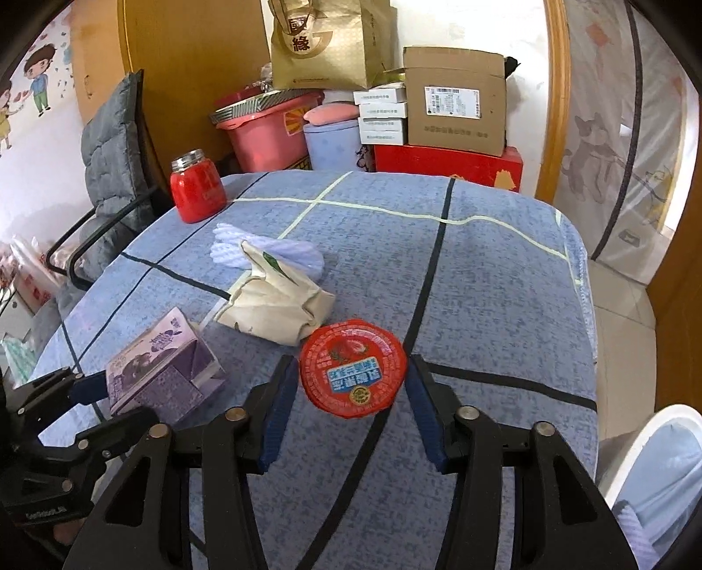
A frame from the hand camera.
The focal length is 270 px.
From where the picture was taken, the spot at (560,348) is about 0.14 metres away.
From the camera's viewpoint, the farther of the spot at (252,152) and the red round foil-topped plastic cup at (354,367) is the spot at (252,152).
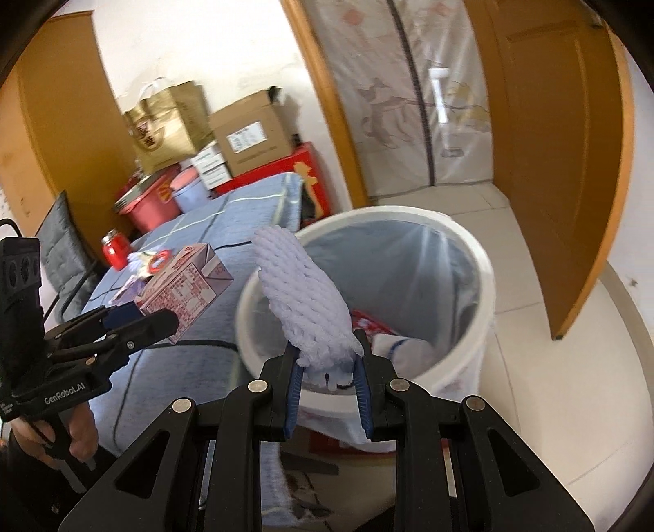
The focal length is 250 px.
From where the picture was taken, the red jar at (115,248) is about 0.50 metres away.
From the camera's viewpoint, the farther of the bin at (482,262) and the spot at (473,168) is the spot at (473,168).
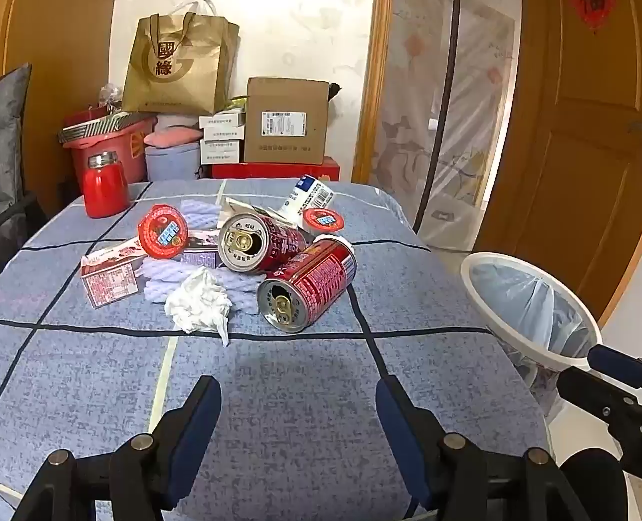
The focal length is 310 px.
From where the picture was taken, the spot at (486,106) is about 1.25 metres away.
From the camera's viewpoint, the farther of the small carton at (112,275) and the blue checked table at (294,430) is the small carton.
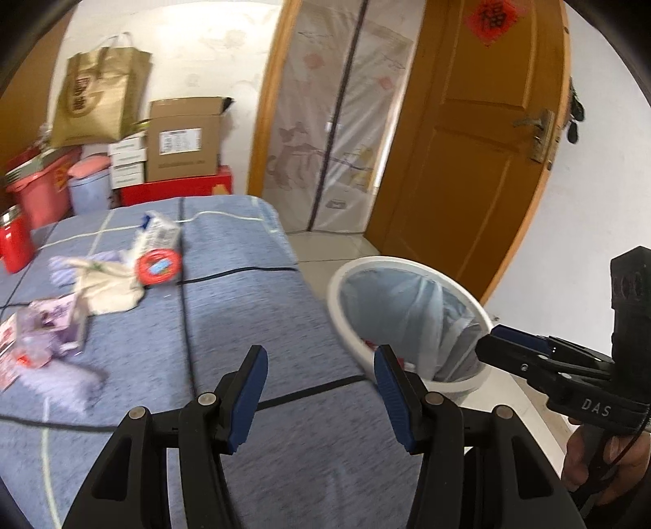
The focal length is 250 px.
From where the picture was taken, the blue-covered table at (245,309) is about 0.24 metres away.
From the camera's viewpoint, the farther of the round red lid at (158,267) and the wooden door at (480,134) is the wooden door.
